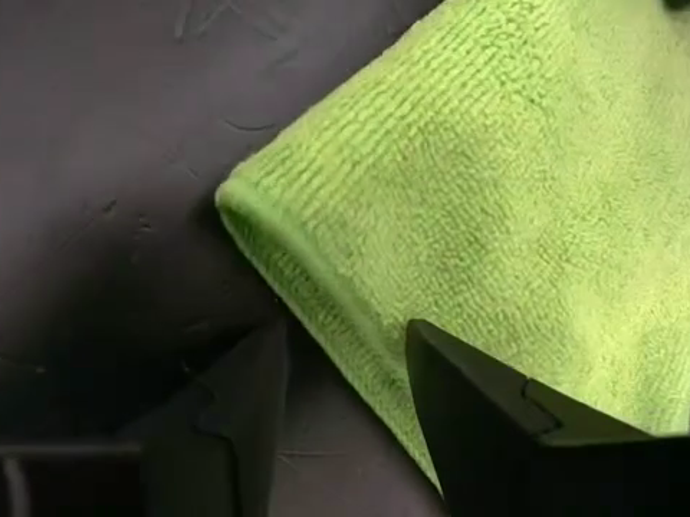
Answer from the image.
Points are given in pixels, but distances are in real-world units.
How far does the spot at pixel x=150, y=262 sit from the spot at pixel x=19, y=160? Roughly is fine. Reply in plain English.
About 3 cm.
Is the spot at pixel x=7, y=66 set back farther from the camera than the spot at pixel x=503, y=78? (yes/no)
no
Checking: how far is the spot at pixel x=312, y=203 from my camera right now? Roughly is fine. Reply in plain English.
Around 10 cm.
Depth of the spot at pixel x=19, y=160 from the viewer? Roughly is fine. Reply in plain English.
I'd say 8 cm.
Depth ordering question: the spot at pixel x=384, y=295 in front of the spot at pixel x=542, y=379 relative to the camera? (yes/no)
yes
